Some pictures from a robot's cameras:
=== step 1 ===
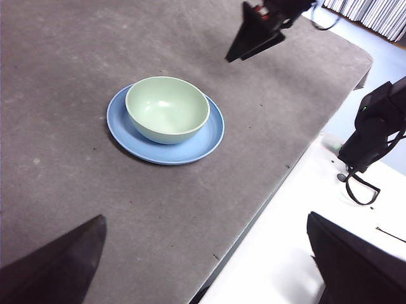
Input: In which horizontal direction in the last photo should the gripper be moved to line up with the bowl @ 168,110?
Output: left
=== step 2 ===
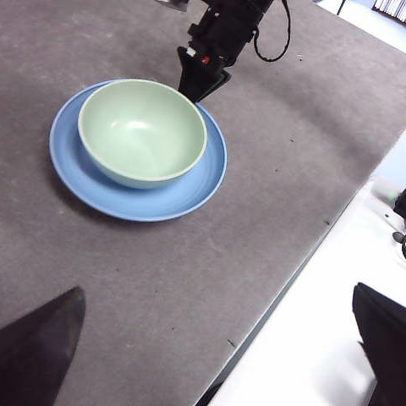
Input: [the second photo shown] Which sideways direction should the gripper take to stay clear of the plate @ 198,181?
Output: right
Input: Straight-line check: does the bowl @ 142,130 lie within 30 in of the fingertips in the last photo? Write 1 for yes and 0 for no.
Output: 1
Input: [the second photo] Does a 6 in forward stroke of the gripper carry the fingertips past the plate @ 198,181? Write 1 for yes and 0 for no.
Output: 0
